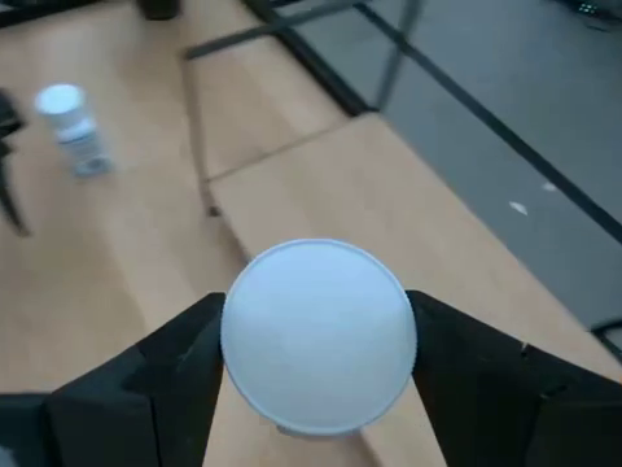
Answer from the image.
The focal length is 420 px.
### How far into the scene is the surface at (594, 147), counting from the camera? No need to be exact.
approximately 176 cm

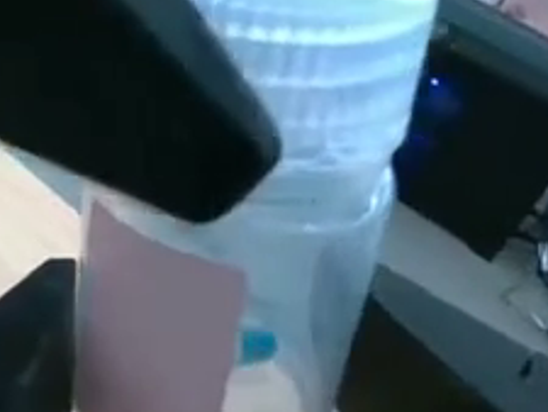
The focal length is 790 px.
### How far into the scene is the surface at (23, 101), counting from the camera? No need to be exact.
approximately 6 cm

